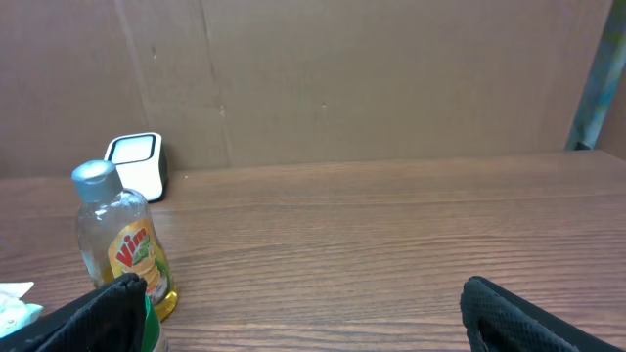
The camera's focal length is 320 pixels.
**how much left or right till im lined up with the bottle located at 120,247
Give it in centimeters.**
left 15.9 centimeters

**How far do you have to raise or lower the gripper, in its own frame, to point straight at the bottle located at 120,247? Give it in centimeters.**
down 9.4 centimeters

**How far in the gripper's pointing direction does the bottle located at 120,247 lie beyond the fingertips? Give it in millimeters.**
141 millimeters

